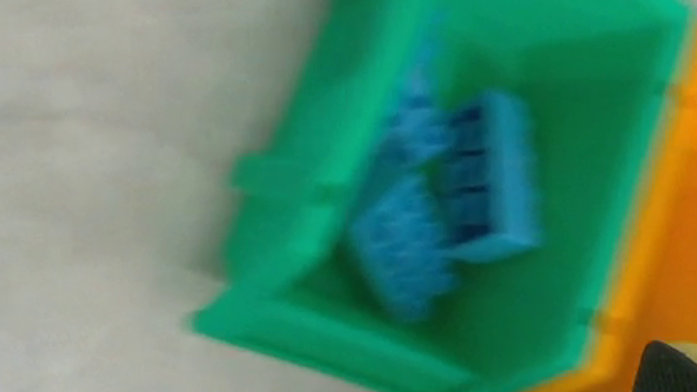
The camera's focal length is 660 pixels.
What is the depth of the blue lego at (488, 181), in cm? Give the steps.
Actual size ~ 6.6 cm
Opposite edges: (482, 96), (494, 259)
Size in the image = sqrt((494 - 482)**2 + (259 - 96)**2) = 163 px
Depth = focal length * actual size / size in the image = 660 * 6.6 / 163 = 26.7 cm
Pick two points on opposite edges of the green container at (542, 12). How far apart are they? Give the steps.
Actual size ~ 12.9 cm
Opposite edges: (306, 71), (641, 183)
Size in the image = sqrt((641 - 306)**2 + (183 - 71)**2) = 353 px
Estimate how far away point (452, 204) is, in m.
0.27
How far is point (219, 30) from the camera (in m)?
0.25
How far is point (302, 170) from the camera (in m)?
0.20
